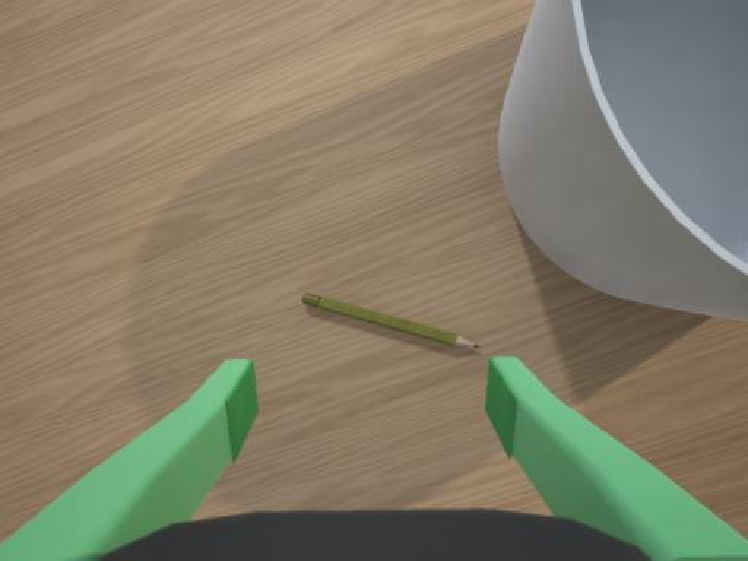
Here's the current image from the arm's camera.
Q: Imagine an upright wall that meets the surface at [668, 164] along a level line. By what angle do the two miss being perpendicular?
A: 0°.
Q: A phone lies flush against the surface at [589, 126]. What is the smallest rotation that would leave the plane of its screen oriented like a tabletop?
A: 89°.
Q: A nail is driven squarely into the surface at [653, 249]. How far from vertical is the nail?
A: 88°.
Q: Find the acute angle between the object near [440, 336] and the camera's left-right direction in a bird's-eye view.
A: 15°.
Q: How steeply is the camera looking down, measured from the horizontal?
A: 84°.
